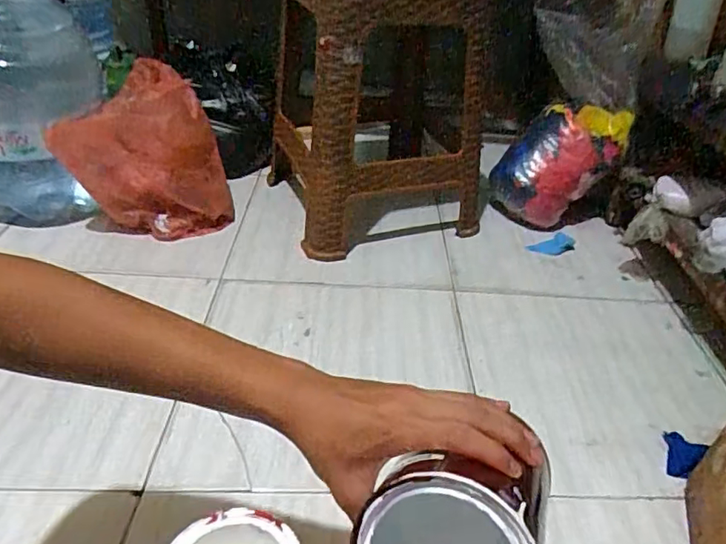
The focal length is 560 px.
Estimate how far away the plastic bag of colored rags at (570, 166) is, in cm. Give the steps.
Opposite edges: (515, 221), (626, 110)
Actual size ≈ 32.9 cm
Size in pixels = √((626 − 515)² + (221 − 110)²) = 157 px
Depth = focal length × actual size / size in pixels = 560 × 32.9 / 157 = 117.4 cm
